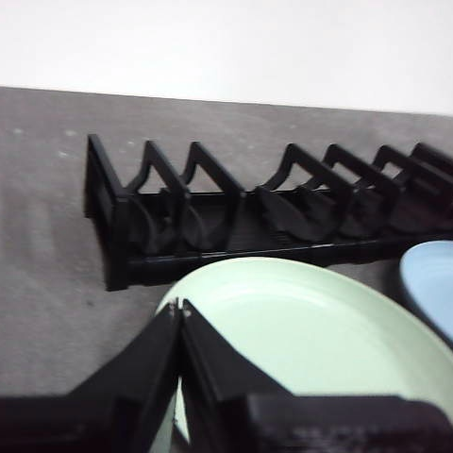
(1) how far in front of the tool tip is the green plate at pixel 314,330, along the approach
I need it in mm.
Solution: 158
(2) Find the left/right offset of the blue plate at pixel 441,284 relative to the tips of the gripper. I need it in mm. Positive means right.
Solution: 246
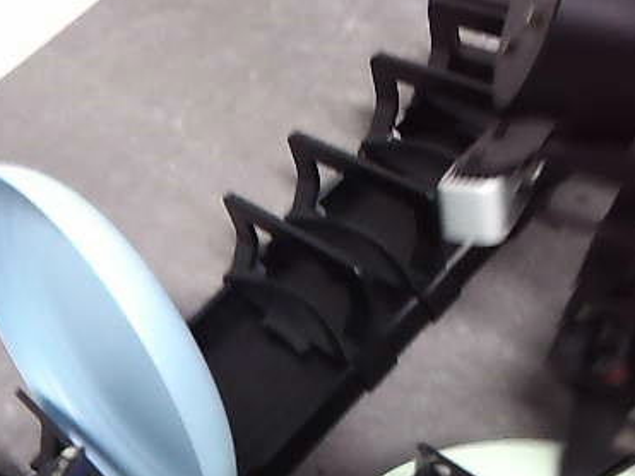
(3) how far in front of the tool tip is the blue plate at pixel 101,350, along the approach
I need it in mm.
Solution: 252
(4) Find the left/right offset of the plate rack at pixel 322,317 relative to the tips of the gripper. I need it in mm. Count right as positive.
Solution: 41
